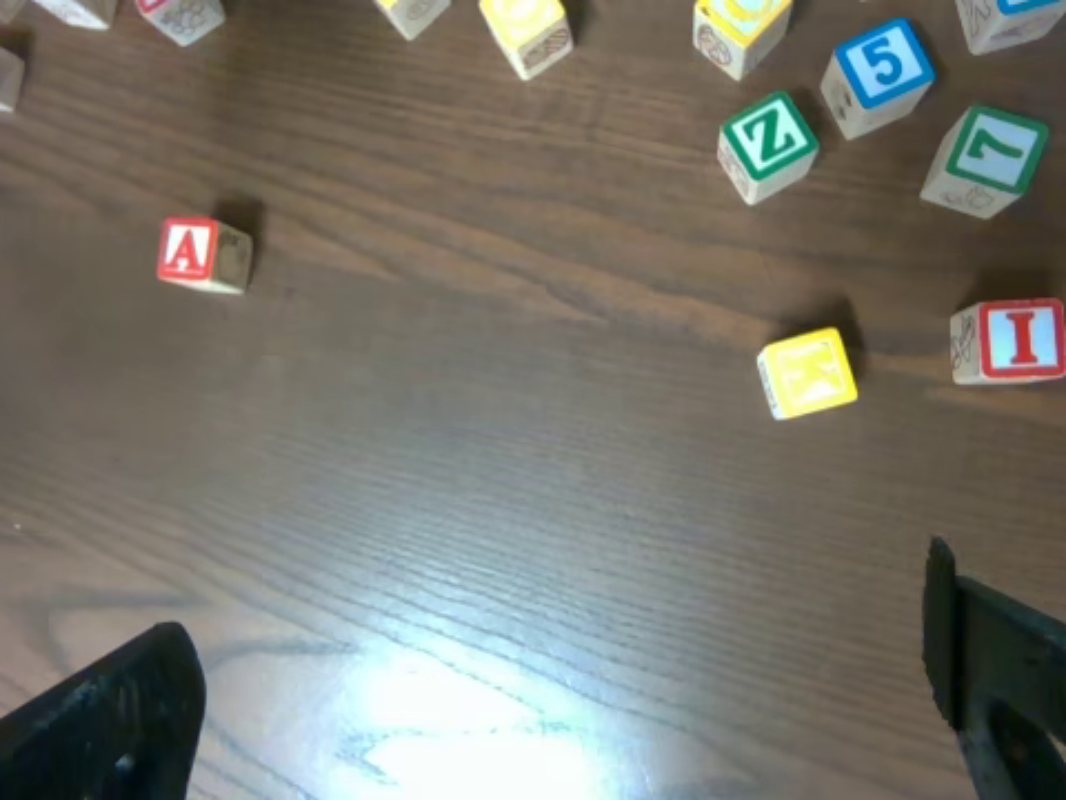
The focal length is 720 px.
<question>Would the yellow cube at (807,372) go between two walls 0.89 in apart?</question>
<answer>No</answer>
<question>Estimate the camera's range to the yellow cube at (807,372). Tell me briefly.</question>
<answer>The z-distance from the camera to the yellow cube at (807,372) is 28.7 cm.</answer>
